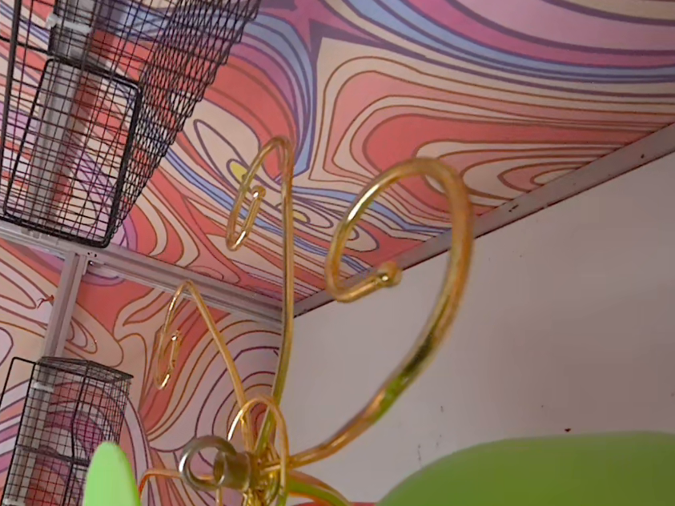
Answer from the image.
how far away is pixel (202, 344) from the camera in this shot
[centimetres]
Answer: 88.9 cm
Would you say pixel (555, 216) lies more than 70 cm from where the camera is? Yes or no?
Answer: no
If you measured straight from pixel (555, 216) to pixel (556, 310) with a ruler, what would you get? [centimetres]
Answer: 8.3 cm
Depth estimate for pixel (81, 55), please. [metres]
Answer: 0.426 m
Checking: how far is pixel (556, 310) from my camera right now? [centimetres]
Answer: 54.5 cm
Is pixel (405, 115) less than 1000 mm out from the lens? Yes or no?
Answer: yes
